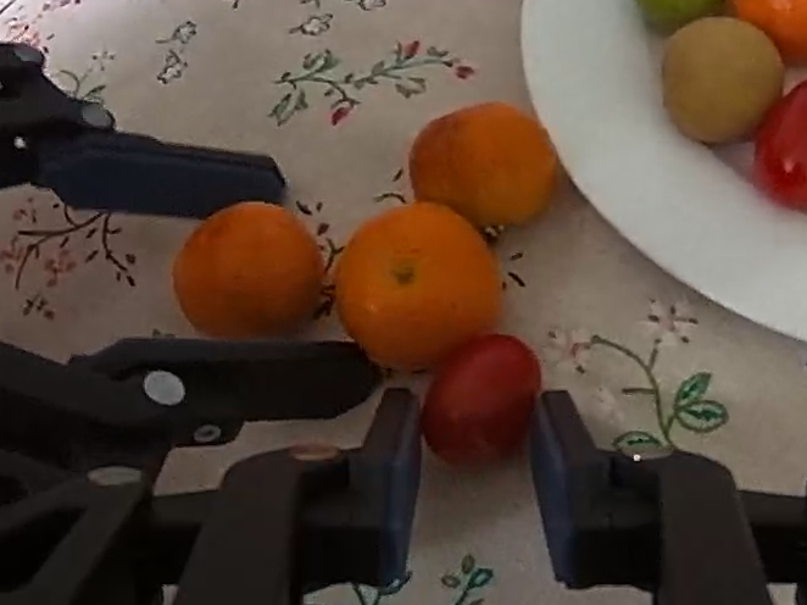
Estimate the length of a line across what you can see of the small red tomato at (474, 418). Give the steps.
Real size ≈ 2.5 cm
Endpoints: (462, 466), (498, 333)
Size in the image = √((498 − 462)² + (466 − 333)²) = 138 px
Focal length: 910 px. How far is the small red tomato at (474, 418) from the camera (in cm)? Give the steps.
Depth = focal length × real size ÷ size in the image = 910 × 2.5 ÷ 138 = 16.5 cm
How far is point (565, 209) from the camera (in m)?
0.20
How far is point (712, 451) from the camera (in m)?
0.16
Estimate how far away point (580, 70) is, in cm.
21.4
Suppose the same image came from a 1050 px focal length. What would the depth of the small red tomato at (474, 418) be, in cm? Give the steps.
Depth = focal length × real size ÷ size in the image = 1050 × 2.5 ÷ 138 = 19.0 cm
